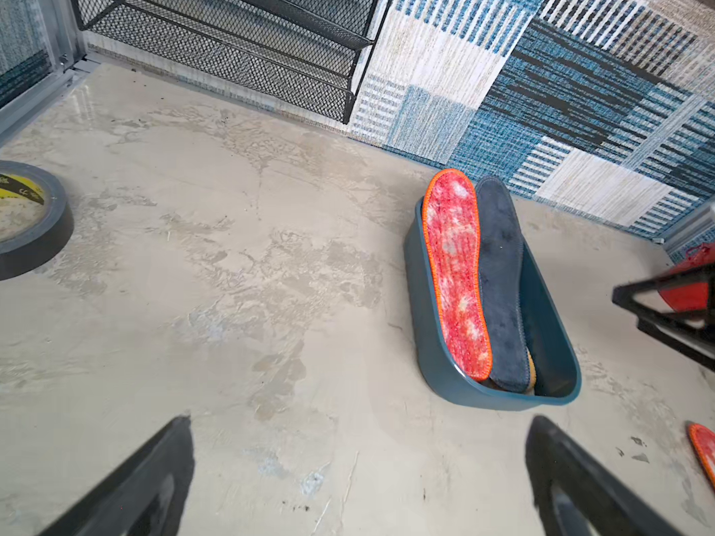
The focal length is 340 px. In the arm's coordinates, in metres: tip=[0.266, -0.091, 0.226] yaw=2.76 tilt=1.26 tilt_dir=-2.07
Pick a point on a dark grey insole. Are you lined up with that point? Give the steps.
Dark grey insole: pixel (501, 245)
Where the gripper would land if lowered vertically: (259, 524)
Gap right in the image ≈ 0.241 m
Gap up in the image ≈ 0.265 m
Image right, in the arm's axes = (cos(yaw), sin(yaw)) = (cos(2.76), sin(2.76)) = (-0.928, 0.372)
Image up, in the arm's axes = (-sin(yaw), cos(yaw)) = (-0.372, -0.928)
Move = gap right × image right + gap up × image up = 0.241 × (-0.928, 0.372) + 0.265 × (-0.372, -0.928) = (-0.322, -0.156) m
Target = tip + move = (0.266, -0.091) + (-0.322, -0.156) = (-0.056, -0.247) m
Distance to move = √((-0.322)² + (-0.156)²) = 0.358 m
Lined up (within 0.02 m)? 0.358 ≥ 0.02, so no
